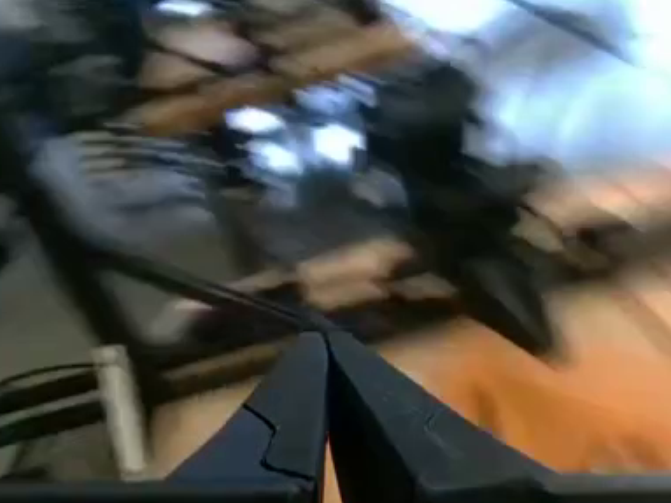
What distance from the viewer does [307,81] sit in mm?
1479

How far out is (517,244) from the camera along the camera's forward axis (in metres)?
0.441

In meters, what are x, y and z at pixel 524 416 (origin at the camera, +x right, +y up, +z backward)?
(0.172, -0.151, -0.535)

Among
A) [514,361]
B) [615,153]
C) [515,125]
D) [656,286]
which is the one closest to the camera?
[514,361]

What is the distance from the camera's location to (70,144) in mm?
1614

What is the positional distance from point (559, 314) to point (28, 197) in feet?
1.762

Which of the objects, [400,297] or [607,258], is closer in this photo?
[400,297]

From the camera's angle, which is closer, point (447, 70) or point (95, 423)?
point (447, 70)

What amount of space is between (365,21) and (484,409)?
132.4 cm

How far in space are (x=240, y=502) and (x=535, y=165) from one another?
16.55 inches

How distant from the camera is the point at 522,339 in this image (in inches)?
16.29

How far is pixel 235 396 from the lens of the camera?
63.5 cm

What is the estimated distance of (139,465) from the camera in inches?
22.72

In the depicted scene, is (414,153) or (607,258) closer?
(414,153)

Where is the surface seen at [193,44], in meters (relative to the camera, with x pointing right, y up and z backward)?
(-0.459, 0.665, -1.811)

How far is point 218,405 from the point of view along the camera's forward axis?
24.78 inches

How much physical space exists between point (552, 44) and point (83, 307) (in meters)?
3.374

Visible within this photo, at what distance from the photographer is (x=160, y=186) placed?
8.201ft

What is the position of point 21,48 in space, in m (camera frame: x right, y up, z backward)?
(-0.909, 0.590, -1.576)

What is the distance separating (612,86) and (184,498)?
3.144 m

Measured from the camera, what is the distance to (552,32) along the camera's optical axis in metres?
3.476

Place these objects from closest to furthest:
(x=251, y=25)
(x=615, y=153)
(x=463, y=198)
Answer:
(x=463, y=198) < (x=251, y=25) < (x=615, y=153)

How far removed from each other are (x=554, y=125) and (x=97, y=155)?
1.978 meters
